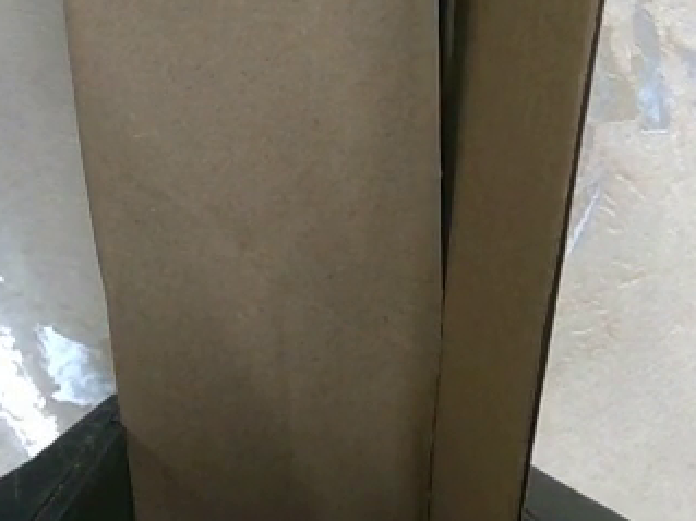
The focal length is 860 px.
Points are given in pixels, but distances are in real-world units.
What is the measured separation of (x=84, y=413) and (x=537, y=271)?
0.16 meters

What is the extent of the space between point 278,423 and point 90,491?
0.03m

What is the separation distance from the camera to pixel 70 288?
0.21 m

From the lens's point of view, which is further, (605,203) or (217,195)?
(605,203)

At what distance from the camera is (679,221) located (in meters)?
0.25

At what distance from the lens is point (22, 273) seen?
20.7 centimetres

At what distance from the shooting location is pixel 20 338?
0.687 feet

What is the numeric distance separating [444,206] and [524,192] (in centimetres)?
2.4

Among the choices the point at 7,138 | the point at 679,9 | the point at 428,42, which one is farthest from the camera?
the point at 679,9

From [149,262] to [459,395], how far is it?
0.143ft

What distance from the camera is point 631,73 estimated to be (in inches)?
9.35

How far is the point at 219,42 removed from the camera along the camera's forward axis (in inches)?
4.12

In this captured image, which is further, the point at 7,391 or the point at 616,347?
the point at 616,347

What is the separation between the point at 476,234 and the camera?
10.3cm

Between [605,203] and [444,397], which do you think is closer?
[444,397]

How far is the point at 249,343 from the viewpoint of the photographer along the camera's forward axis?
114 mm

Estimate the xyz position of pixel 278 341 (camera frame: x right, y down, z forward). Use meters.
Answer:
(-0.009, 0.011, 0.114)

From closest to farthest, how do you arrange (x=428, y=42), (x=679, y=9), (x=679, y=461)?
(x=428, y=42) → (x=679, y=9) → (x=679, y=461)

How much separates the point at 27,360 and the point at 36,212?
0.04 m

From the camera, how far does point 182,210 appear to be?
110 mm

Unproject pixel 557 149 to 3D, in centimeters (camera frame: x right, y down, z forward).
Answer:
(2.0, -1.0, 8.4)

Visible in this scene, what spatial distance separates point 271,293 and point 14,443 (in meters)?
0.13

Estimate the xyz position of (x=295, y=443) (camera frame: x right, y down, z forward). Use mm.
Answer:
(-7, 26, 118)
